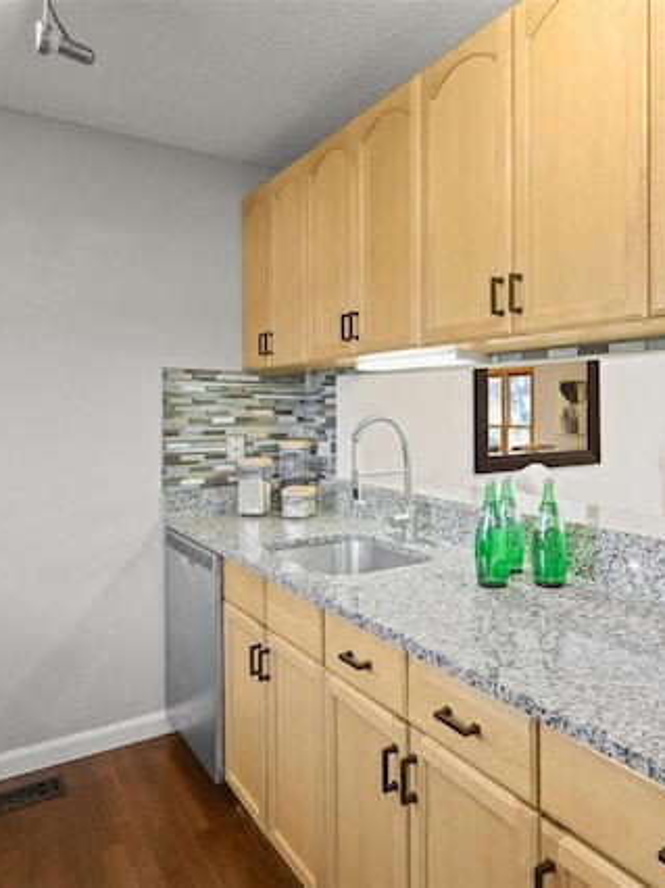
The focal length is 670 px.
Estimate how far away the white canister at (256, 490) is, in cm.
283.6
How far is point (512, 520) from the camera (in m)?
1.786
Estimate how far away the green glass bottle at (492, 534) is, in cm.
171.9
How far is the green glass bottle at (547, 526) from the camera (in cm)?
168.1
